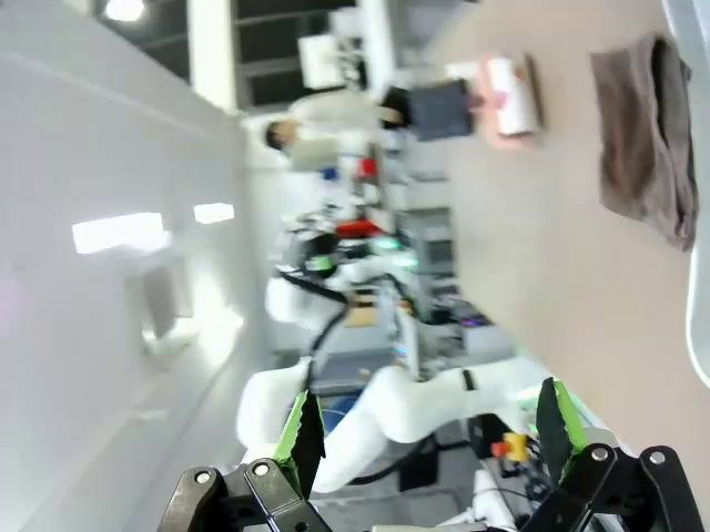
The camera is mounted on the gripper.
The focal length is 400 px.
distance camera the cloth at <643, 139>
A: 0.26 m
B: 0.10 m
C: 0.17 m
A: 0.26 m

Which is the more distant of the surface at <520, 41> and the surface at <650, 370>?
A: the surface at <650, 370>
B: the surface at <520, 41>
B: the surface at <520, 41>

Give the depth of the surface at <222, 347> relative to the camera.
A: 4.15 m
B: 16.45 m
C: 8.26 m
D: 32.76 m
A: 4.15 m

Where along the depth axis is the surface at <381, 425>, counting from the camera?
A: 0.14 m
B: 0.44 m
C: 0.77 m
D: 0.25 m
C: 0.77 m

